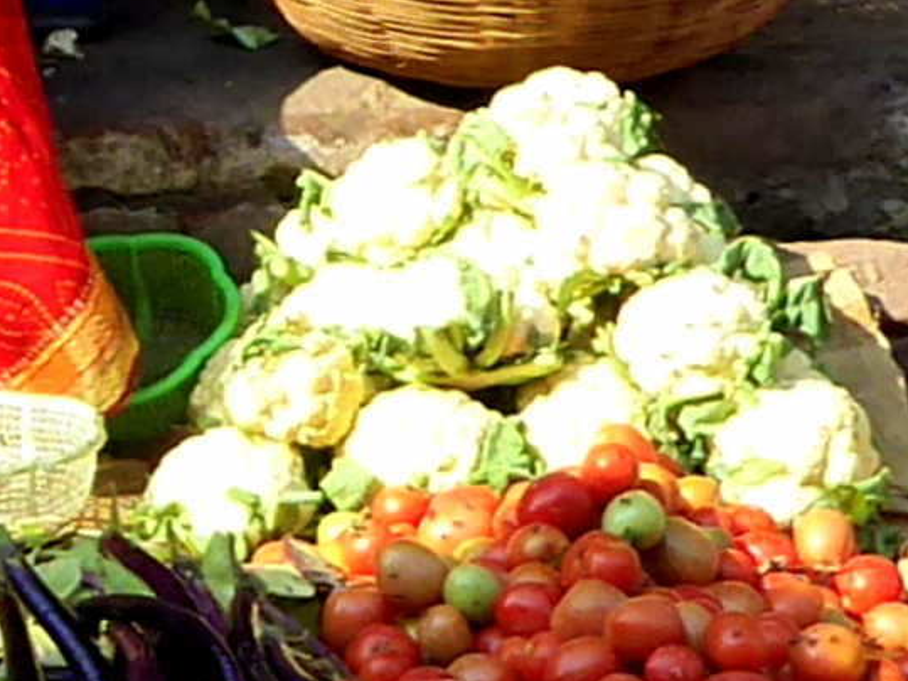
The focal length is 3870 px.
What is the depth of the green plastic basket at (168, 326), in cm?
510.5
